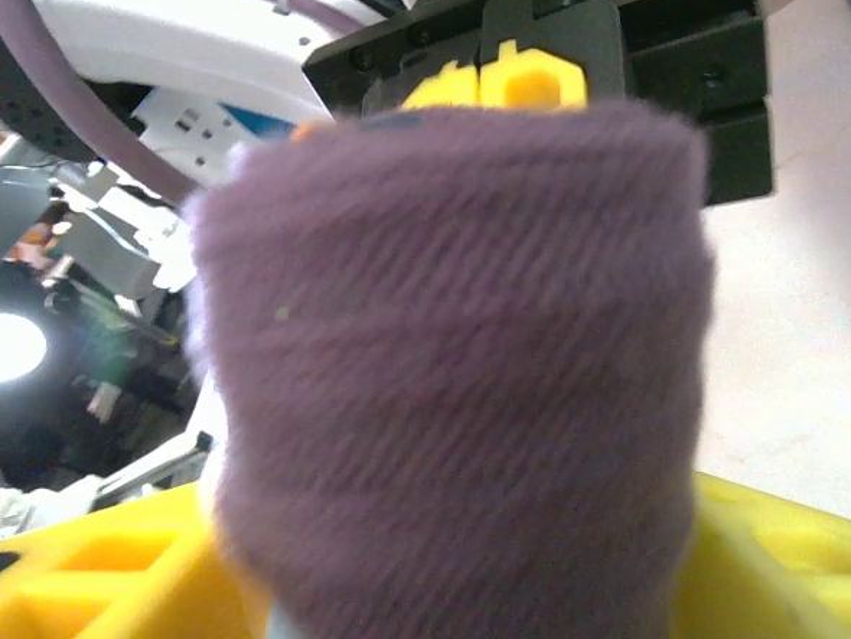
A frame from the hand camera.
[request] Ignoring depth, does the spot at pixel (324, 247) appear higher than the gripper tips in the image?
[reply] yes
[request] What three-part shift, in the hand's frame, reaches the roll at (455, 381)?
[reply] left by 0.1 cm / up by 4.2 cm / back by 2.6 cm
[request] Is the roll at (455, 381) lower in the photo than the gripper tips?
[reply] no
